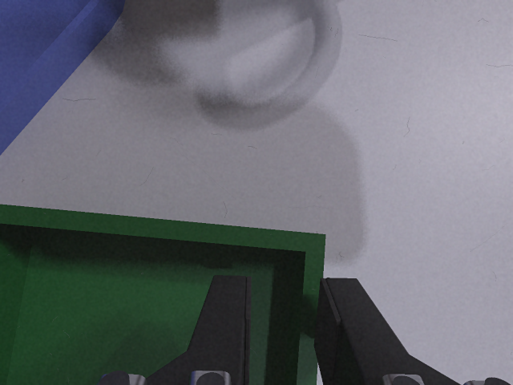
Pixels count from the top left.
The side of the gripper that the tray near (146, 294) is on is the left.
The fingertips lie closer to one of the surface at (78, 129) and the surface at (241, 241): the surface at (241, 241).
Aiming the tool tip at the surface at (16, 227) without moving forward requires 9.4 cm to the left and 1.3 cm up.
